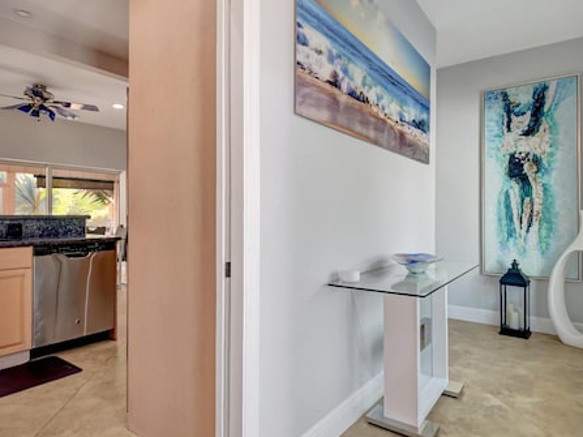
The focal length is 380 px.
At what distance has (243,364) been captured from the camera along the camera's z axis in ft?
4.51

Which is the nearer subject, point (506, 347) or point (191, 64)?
point (191, 64)

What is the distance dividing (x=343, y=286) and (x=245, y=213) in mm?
653

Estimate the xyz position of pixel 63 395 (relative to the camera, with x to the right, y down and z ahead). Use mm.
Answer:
(-1395, 1090, 2448)

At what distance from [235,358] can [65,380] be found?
6.36 ft

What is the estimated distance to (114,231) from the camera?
7314mm

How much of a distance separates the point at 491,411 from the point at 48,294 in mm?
3275

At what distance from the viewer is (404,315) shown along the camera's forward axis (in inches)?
72.9

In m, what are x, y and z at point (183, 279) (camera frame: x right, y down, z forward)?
(-0.47, 0.27, 1.73)

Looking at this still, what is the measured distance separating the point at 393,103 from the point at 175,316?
176 centimetres

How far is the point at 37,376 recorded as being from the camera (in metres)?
2.78

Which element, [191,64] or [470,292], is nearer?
[191,64]

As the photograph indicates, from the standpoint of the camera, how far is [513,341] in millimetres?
3200

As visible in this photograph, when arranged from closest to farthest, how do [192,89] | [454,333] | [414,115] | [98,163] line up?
1. [192,89]
2. [414,115]
3. [454,333]
4. [98,163]

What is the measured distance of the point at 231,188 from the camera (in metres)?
1.42

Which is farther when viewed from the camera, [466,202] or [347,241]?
[466,202]

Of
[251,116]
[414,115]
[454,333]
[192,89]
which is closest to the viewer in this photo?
[251,116]

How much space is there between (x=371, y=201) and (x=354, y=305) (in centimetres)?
60

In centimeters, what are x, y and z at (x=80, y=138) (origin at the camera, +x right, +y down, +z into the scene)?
(-341, -129, 644)

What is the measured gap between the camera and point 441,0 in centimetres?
275

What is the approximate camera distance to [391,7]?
2433 millimetres

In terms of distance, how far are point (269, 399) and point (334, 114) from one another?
1295mm

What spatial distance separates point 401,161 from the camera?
2.53 meters
